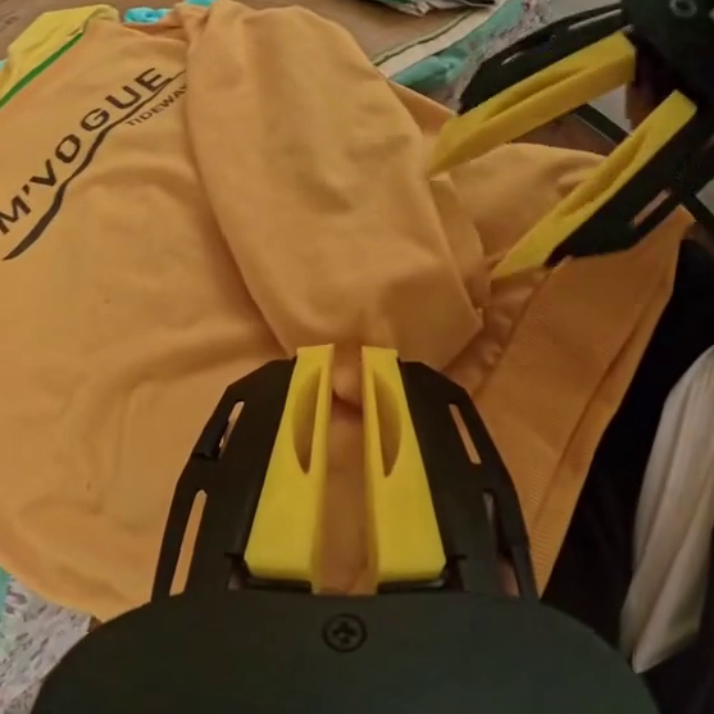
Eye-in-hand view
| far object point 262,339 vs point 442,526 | point 262,339 |
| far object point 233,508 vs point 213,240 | point 213,240 |
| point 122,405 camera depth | 176 mm |
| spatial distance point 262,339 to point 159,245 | 91 mm |
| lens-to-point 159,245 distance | 197 mm |
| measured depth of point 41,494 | 162 mm |
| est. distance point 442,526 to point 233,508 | 44 mm |
